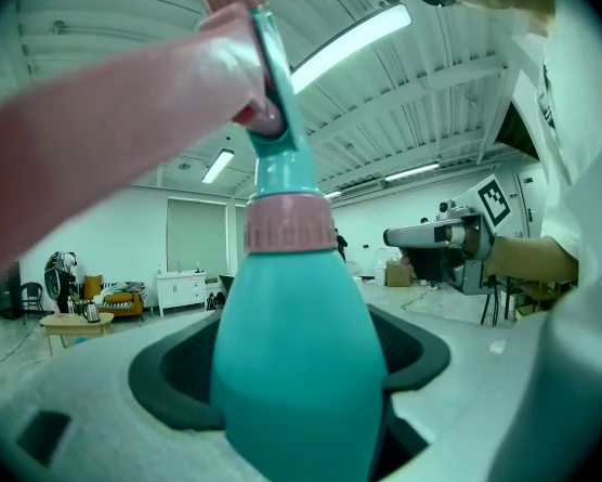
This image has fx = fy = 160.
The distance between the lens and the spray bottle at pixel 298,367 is 0.3 feet.
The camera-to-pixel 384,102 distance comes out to 4.9 feet.
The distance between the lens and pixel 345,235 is 18.1 feet.
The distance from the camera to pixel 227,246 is 14.1 feet.
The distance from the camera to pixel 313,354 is 0.3 feet.
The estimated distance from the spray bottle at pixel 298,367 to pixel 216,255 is 15.0 feet.
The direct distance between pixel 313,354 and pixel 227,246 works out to 15.3 feet.
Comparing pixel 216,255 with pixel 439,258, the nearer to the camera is pixel 439,258.
